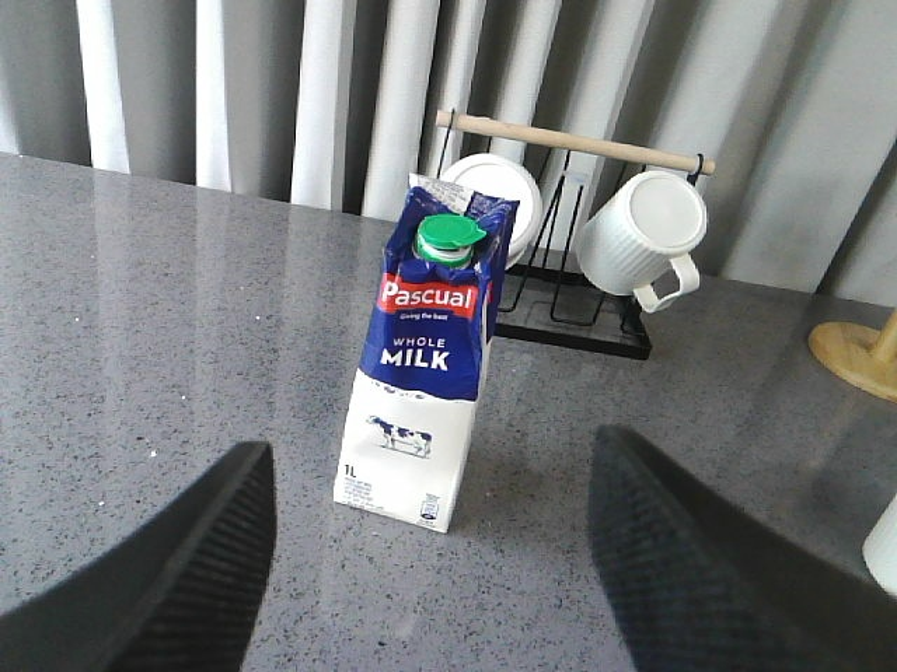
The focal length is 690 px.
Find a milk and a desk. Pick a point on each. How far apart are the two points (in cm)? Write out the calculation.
Milk: pixel (419, 371), depth: about 36.5 cm
Desk: pixel (168, 322), depth: about 56.3 cm
Gap in the image plane: about 21.4 cm
Depth gap = 56.3 - 36.5 = 19.8 cm
Distance = sqrt(gap in the image plane^2 + depth gap^2) = sqrt(21.4^2 + 19.8^2) = 29.2 cm
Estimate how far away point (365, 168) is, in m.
0.808
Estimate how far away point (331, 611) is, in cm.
37.1
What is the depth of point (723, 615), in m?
0.075
